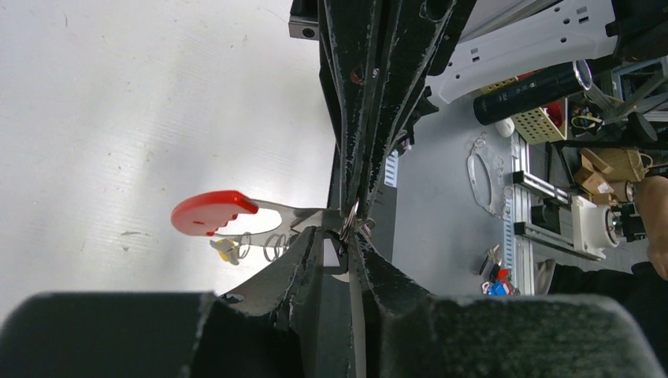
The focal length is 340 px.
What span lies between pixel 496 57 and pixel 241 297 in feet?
1.39

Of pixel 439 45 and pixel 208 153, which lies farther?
pixel 208 153

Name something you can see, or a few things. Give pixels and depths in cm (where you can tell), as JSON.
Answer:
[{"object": "curved red-and-grey strap", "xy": [206, 213], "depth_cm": 17.2}, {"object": "keyring", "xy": [337, 270]}, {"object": "yellow-headed key", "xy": [228, 249]}]

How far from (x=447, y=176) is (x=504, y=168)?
0.22 metres

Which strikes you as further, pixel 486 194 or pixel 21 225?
pixel 486 194

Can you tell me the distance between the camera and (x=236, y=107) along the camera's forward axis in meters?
0.45

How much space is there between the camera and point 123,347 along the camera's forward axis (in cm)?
3.1

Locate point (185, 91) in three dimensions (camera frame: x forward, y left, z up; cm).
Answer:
(41.2, 18.5, 12.1)

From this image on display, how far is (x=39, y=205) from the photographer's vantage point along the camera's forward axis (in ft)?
1.04

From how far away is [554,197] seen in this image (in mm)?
882

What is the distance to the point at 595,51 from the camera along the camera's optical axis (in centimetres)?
34.9

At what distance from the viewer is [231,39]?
0.46 m

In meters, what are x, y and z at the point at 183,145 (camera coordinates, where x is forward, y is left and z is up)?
(0.400, 0.182, 0.055)

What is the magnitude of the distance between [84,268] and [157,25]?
287 millimetres

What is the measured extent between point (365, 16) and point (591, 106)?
12.553ft

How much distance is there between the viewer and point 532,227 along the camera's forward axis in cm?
78.3

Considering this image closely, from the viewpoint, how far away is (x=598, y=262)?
995 millimetres
